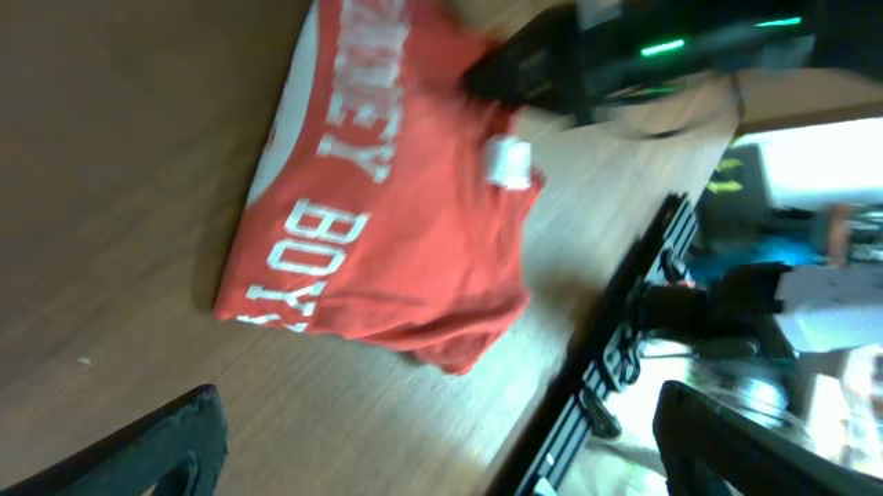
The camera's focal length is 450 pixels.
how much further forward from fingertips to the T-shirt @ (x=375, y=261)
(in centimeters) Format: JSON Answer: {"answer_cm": 16.6}
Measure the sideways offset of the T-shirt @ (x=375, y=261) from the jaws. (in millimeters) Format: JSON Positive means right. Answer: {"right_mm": -39}
